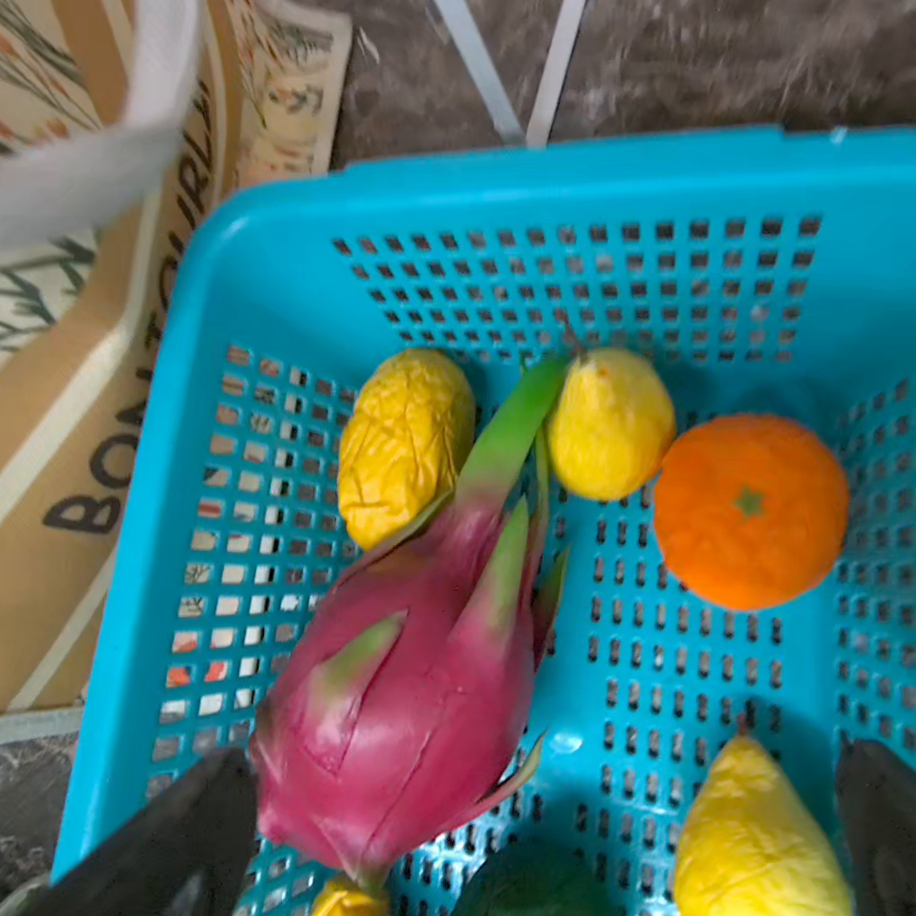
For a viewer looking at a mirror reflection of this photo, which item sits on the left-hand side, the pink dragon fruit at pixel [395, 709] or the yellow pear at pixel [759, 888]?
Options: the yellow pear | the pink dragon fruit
the yellow pear

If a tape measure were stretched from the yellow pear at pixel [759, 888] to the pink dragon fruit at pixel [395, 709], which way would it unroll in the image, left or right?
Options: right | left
left

